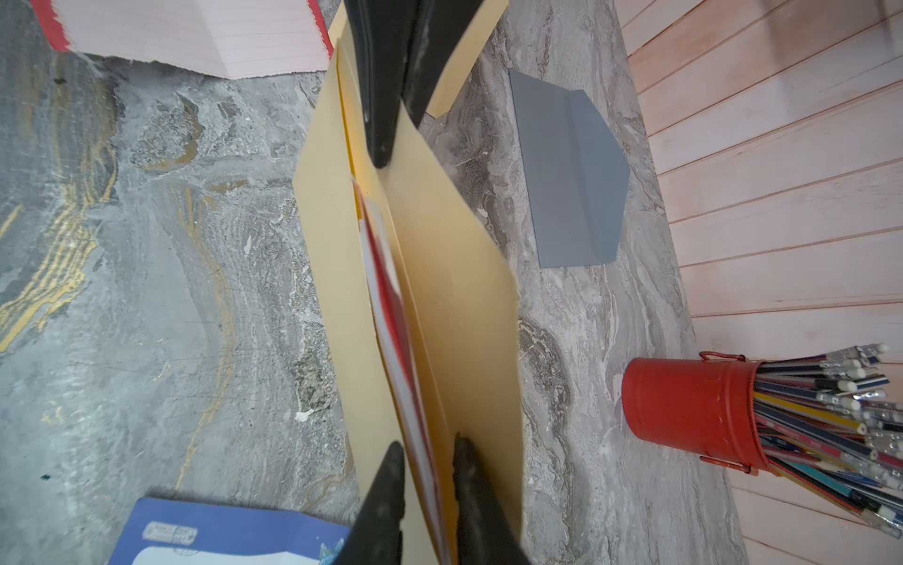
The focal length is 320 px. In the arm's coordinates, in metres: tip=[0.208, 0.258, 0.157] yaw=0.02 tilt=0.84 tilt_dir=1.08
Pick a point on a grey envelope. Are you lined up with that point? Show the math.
Grey envelope: at (575, 161)
Going straight down, the gripper lands at: (426, 453)
Gap right in the picture ≈ 0.279 m
Gap up in the picture ≈ 0.263 m
Picture right, in the arm's axes = (cos(yaw), sin(yaw)) = (cos(0.02), sin(0.02)) = (1.000, 0.020)
Picture up, in the arm's axes = (-sin(yaw), cos(yaw)) = (-0.020, 1.000)
Move = gap right × picture right + gap up × picture up = 0.279 × (1.000, 0.020) + 0.263 × (-0.020, 1.000) = (0.274, 0.269) m
Goal = tip + move = (0.208, 0.258) + (0.274, 0.269) = (0.482, 0.527) m
Length of the move = √(0.274² + 0.269²) = 0.384 m
Lined up (within 0.02 m)? 0.384 ≥ 0.02, so no
